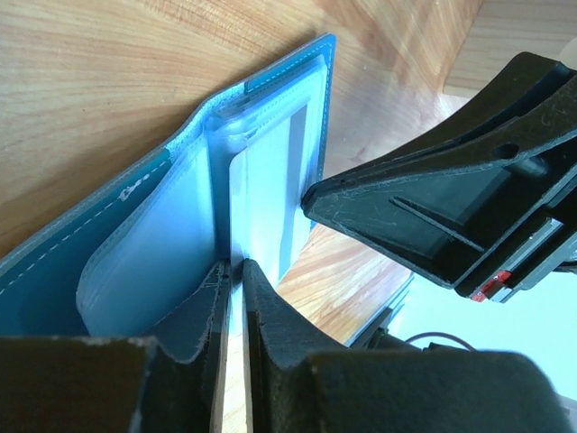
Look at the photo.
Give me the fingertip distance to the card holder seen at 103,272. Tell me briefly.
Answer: Around 5.9 cm, I'd say.
